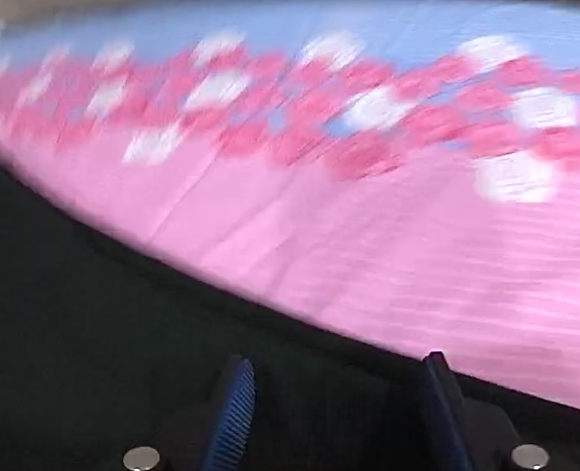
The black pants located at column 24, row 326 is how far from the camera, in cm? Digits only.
17.0
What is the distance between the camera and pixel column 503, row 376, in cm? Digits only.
13.5
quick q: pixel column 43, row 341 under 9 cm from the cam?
no
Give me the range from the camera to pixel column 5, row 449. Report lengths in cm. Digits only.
13.4
